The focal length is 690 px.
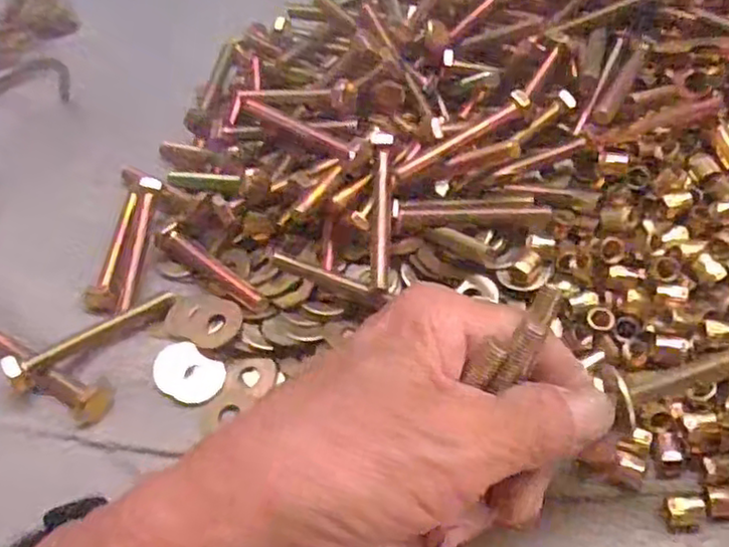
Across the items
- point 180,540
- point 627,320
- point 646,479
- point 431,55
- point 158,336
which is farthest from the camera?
point 431,55

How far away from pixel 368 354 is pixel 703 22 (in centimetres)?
21.9

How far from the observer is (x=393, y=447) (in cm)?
16.0

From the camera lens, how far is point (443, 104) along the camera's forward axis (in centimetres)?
32.7

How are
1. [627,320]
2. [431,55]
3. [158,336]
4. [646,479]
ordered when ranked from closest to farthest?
1. [646,479]
2. [627,320]
3. [158,336]
4. [431,55]

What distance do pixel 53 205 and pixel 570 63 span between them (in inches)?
9.75

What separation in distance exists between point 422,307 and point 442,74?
168 millimetres

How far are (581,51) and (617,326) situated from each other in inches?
5.19

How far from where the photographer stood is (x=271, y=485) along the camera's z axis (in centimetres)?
16.3

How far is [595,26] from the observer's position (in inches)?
12.07

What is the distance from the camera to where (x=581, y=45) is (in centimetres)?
30.6

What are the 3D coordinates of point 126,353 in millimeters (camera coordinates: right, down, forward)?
(-93, 31, 278)

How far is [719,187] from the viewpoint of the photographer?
10.03 inches

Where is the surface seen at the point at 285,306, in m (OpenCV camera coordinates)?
(-0.031, 0.013, 0.272)

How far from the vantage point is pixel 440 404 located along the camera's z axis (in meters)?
0.172

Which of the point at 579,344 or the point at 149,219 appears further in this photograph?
the point at 149,219

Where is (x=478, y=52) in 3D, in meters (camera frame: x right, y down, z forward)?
(0.054, -0.105, 0.325)

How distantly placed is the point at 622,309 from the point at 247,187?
0.503 ft

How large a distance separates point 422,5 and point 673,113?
124 millimetres

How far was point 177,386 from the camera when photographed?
26.3 cm

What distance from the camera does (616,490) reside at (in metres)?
0.224

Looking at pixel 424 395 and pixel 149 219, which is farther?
pixel 149 219

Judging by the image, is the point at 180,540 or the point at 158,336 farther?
the point at 158,336
